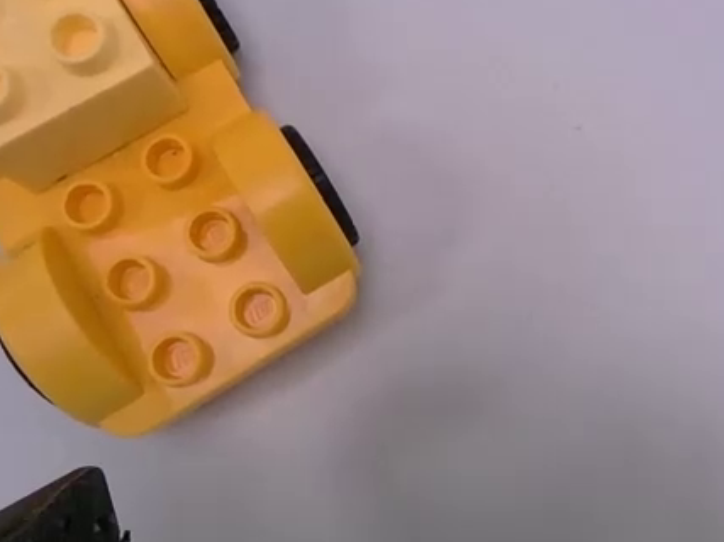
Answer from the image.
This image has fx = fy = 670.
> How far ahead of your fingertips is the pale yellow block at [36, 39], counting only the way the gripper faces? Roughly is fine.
Around 4 centimeters to go.
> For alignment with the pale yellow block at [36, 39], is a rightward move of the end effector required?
No.
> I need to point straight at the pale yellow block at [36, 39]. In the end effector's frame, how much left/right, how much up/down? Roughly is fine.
Move the gripper 6 centimeters to the left and 6 centimeters up.
